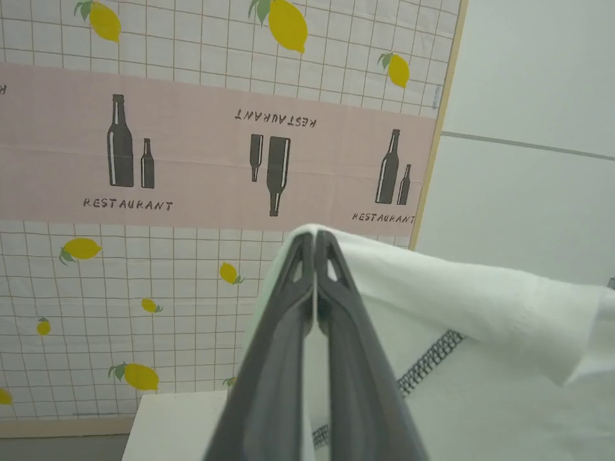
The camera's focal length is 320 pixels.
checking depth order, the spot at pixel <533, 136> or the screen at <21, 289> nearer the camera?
screen at <21, 289>
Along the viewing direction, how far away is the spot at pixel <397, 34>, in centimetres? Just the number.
68.1
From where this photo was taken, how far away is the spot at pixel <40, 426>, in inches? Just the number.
31.1
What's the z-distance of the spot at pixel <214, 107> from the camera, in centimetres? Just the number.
63.5
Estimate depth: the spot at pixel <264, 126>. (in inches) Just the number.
26.4
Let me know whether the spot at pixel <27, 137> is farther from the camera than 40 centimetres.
Yes.
